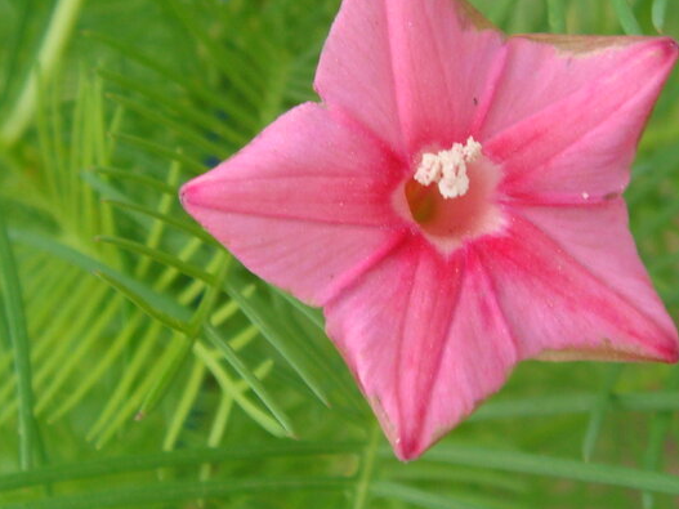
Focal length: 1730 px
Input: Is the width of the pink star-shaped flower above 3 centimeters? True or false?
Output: False.
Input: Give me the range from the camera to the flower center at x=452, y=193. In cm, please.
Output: I'd say 7.2 centimeters.
